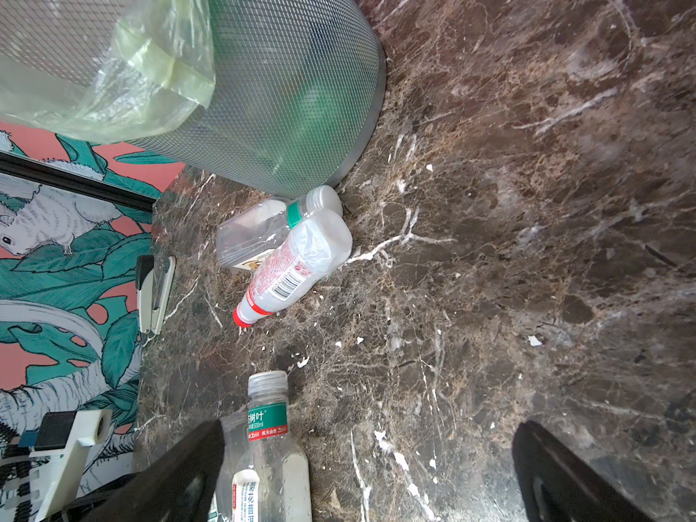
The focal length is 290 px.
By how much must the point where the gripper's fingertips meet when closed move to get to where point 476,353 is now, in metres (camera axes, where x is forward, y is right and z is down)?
(0.115, 0.090, 0.010)

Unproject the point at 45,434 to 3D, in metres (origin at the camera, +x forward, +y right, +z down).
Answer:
(0.288, -0.284, 0.153)

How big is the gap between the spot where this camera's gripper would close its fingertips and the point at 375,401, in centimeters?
17.9

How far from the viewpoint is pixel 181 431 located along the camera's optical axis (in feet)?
1.636

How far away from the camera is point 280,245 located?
0.988 feet

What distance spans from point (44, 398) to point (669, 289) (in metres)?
0.921

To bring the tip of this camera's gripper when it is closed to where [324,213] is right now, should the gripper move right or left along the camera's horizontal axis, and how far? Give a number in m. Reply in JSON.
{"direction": "left", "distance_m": 0.026}

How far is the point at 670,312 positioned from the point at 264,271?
307 millimetres

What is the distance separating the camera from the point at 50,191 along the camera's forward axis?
72.1 centimetres

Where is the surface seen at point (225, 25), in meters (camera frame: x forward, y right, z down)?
(0.207, -0.081, -0.147)

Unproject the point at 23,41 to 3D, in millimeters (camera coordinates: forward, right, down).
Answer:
(164, -163, -104)

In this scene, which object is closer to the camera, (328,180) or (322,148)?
(322,148)

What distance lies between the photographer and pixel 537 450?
7.0cm

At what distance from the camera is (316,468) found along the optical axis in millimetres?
290

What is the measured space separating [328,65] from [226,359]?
381 mm

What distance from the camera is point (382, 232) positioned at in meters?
0.286

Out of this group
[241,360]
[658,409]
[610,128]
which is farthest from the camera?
[241,360]

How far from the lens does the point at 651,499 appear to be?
0.447 feet

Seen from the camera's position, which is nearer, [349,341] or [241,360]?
[349,341]

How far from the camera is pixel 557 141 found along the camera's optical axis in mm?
196

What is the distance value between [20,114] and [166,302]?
0.504m

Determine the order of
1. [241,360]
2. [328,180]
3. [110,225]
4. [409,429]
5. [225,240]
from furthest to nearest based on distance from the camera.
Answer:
1. [110,225]
2. [241,360]
3. [225,240]
4. [328,180]
5. [409,429]

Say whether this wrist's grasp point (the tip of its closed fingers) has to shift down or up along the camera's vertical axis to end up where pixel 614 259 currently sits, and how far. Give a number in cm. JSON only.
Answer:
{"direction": "up", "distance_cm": 5.5}

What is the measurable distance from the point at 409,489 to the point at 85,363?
75.4 cm

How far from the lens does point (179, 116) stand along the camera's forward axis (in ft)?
0.696

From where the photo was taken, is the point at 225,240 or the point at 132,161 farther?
the point at 132,161

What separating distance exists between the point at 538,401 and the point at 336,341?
0.181m
